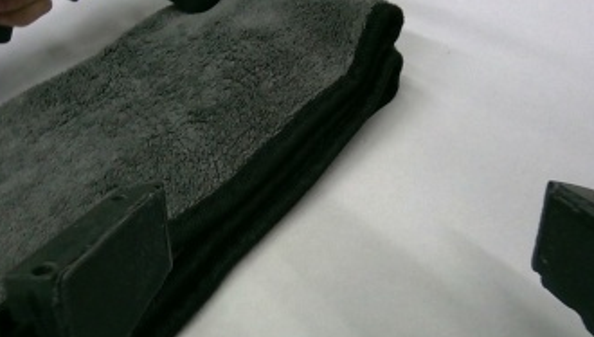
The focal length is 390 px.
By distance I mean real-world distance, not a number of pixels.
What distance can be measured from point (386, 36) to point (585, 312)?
0.115 metres

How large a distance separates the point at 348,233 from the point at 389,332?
3.6cm

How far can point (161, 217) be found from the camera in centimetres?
8.6

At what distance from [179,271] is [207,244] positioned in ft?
0.042

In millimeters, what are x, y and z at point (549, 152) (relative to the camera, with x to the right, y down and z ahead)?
(90, -6, 134)

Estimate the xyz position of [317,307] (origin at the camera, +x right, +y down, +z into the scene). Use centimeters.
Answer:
(0.7, 4.5, 12.6)

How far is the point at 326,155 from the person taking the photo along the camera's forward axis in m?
0.153

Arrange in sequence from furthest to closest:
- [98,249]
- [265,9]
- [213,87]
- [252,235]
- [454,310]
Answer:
1. [265,9]
2. [213,87]
3. [252,235]
4. [454,310]
5. [98,249]

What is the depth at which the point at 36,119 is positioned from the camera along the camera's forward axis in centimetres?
19.6

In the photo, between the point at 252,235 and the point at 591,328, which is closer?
the point at 591,328

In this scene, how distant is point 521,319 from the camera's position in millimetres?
108

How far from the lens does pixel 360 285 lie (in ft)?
0.415

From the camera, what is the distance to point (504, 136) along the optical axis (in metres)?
0.143

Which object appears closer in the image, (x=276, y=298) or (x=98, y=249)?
(x=98, y=249)

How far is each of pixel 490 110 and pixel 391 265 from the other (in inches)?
2.95

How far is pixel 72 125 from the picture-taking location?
18.7cm

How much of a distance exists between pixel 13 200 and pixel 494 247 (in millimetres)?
186

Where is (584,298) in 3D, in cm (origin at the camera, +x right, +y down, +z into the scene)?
(5.8, 2.6, 7.6)

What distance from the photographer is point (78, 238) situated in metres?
0.067

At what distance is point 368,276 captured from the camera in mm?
127

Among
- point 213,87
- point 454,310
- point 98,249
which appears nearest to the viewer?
point 98,249

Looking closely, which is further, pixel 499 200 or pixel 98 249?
pixel 499 200

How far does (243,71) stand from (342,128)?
52 millimetres
